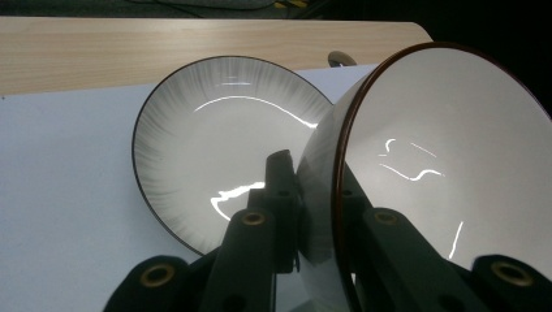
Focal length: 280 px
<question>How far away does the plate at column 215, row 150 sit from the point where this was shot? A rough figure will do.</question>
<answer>Roughly 23 cm.</answer>
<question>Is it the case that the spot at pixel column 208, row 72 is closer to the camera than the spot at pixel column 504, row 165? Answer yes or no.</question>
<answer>no</answer>
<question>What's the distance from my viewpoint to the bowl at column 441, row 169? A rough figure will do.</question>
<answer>I'd estimate 12 cm.</answer>
